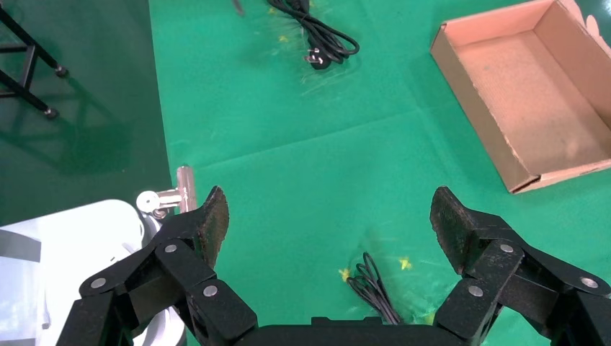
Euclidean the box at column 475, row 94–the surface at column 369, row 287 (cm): 27.0
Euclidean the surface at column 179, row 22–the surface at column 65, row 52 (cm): 137.3
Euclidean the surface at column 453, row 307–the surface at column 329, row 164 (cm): 31.1
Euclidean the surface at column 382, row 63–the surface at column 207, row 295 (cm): 44.1
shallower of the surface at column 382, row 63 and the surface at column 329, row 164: surface at column 329, row 164
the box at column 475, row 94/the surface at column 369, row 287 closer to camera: surface at column 369, row 287
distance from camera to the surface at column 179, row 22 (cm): 46.8
